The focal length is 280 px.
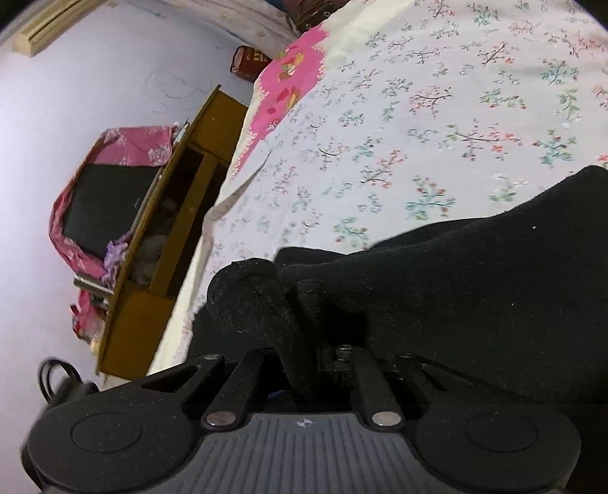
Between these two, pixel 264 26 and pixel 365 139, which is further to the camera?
pixel 264 26

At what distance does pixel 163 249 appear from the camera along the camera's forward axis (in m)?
0.96

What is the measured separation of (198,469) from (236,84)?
91.81 inches

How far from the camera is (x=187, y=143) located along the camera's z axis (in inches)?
41.65

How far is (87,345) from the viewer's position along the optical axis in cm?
97.4

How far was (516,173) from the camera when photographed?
16.3cm

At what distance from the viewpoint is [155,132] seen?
1.25 m

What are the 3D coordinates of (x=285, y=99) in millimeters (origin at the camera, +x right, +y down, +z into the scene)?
(-60, -442, 658)

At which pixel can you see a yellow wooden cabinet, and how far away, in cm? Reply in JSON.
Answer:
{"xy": [167, 274], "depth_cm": 96.8}

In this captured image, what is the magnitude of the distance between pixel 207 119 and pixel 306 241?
108.1 centimetres

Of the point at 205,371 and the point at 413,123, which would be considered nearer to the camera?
the point at 205,371

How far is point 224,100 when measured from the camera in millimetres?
1128

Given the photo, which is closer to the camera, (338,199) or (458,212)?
(458,212)

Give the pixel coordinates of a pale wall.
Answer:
[76,95]

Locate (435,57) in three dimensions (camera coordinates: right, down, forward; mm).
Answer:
(166, -271, 265)

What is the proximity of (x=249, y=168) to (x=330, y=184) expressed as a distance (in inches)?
13.18

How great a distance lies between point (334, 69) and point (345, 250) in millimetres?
420

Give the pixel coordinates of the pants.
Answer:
[436, 288]

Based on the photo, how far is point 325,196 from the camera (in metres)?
0.34

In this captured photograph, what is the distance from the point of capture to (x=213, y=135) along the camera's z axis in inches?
43.60
